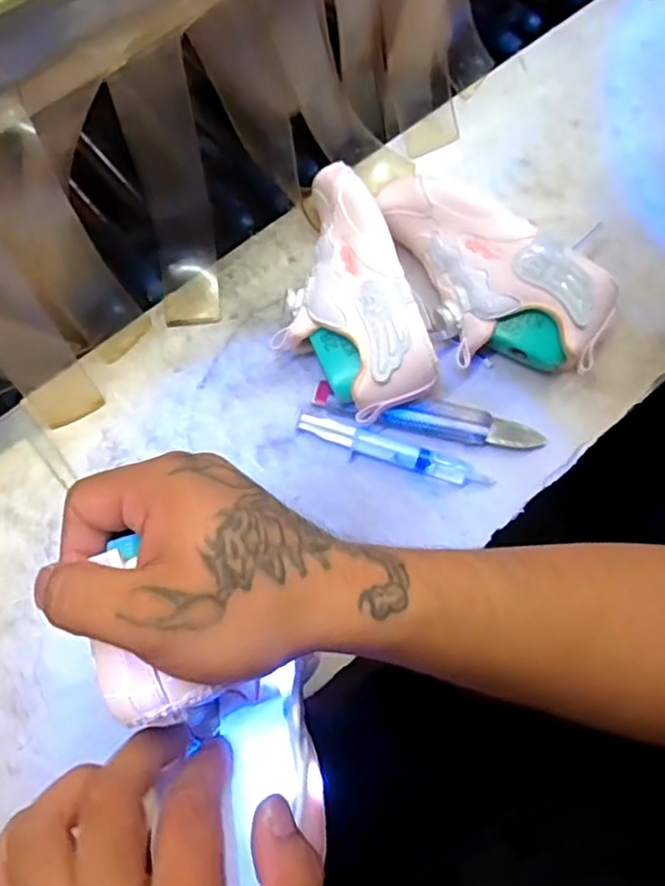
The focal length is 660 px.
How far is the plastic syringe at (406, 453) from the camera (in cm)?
46.7
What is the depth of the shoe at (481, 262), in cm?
47.3
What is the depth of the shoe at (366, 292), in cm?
47.2
